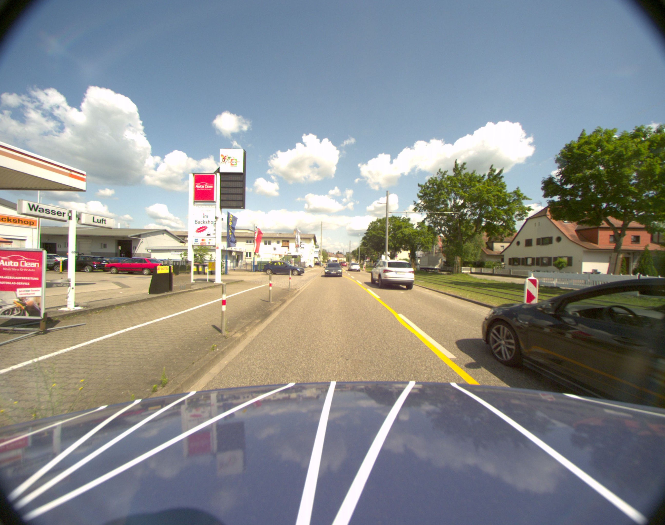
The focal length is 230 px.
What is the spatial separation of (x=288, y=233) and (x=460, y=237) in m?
42.9

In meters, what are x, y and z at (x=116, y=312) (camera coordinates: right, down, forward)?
(-5.95, 1.29, 6.39)

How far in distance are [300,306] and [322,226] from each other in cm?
5656

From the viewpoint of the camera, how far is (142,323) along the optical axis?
18.1ft

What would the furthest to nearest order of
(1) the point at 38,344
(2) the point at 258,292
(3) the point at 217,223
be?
(3) the point at 217,223 → (2) the point at 258,292 → (1) the point at 38,344

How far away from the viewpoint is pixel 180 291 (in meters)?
11.0

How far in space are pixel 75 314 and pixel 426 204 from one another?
34591mm

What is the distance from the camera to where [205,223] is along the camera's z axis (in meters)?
12.8

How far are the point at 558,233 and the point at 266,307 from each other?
39374mm

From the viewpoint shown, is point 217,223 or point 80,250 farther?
point 80,250

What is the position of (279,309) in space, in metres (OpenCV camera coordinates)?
(-1.79, 1.46, 7.68)

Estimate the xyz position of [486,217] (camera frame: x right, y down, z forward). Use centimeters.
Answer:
(1751, -547, 2684)

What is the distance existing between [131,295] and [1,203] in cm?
1634

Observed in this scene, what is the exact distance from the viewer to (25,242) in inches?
675

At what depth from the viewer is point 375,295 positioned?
10.8 m

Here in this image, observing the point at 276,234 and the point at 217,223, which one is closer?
the point at 217,223

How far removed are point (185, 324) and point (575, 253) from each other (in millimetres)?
40015

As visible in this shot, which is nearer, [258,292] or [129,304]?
[129,304]

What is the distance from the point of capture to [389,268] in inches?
458

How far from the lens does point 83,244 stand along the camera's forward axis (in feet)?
139

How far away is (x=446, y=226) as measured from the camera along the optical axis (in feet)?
104

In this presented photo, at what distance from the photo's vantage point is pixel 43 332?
469 cm

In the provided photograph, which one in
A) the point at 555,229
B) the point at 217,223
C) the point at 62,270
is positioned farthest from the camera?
the point at 555,229
